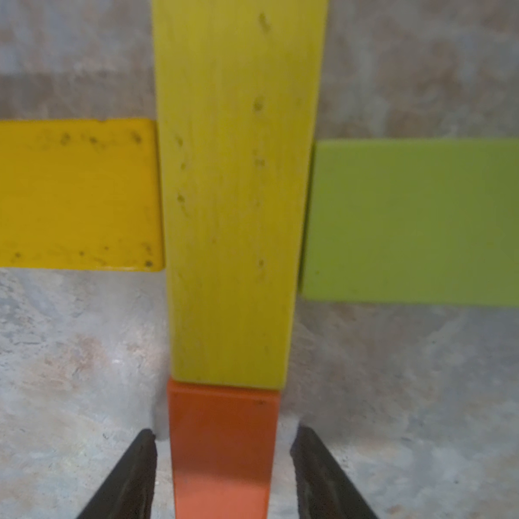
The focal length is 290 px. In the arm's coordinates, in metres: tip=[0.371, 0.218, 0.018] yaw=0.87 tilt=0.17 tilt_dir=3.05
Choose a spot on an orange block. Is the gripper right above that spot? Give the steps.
Orange block: pixel (222, 405)
Spot straight below the gripper: (226, 441)
Error right in the picture ~ 0.000 m
Error up in the picture ~ 0.028 m
Picture right, in the arm's axes = (cos(yaw), sin(yaw)) = (cos(0.87), sin(0.87)) = (0.645, 0.764)
Picture up, in the arm's axes = (-sin(yaw), cos(yaw)) = (-0.764, 0.645)
Move = error right * picture right + error up * picture up = 0.000 * (0.645, 0.764) + 0.028 * (-0.764, 0.645) = (-0.021, 0.018) m
Target = tip + move = (0.371, 0.218) + (-0.021, 0.018) = (0.350, 0.236) m
Distance to move = sqrt((-0.021)**2 + 0.018**2) = 0.028 m
Lined up (within 0.02 m)? 0.028 >= 0.02, so no
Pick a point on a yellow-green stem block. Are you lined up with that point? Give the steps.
Yellow-green stem block: pixel (235, 202)
Spot straight below the gripper: (226, 441)
Error right in the picture ~ 0.003 m
Error up in the picture ~ 0.073 m
Picture right, in the arm's axes = (cos(yaw), sin(yaw)) = (cos(0.87), sin(0.87)) = (0.645, 0.764)
Picture up, in the arm's axes = (-sin(yaw), cos(yaw)) = (-0.764, 0.645)
Move = error right * picture right + error up * picture up = 0.003 * (0.645, 0.764) + 0.073 * (-0.764, 0.645) = (-0.054, 0.049) m
Target = tip + move = (0.371, 0.218) + (-0.054, 0.049) = (0.317, 0.267) m
Distance to move = sqrt((-0.054)**2 + 0.049**2) = 0.073 m
Lined up (within 0.02 m)? 0.073 >= 0.02, so no
